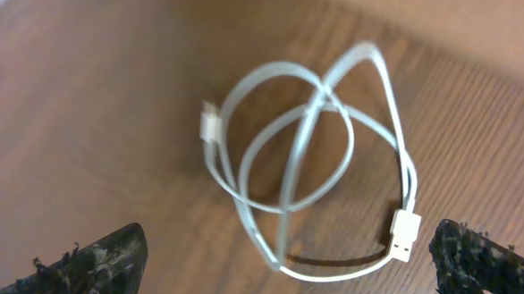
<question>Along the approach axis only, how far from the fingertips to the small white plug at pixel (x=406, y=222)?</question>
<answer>~2.8 in.</answer>
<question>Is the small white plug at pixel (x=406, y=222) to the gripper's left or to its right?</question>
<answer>Right.</answer>
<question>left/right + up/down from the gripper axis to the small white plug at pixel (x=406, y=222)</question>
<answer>2.9 in right / 1.7 in down.</answer>
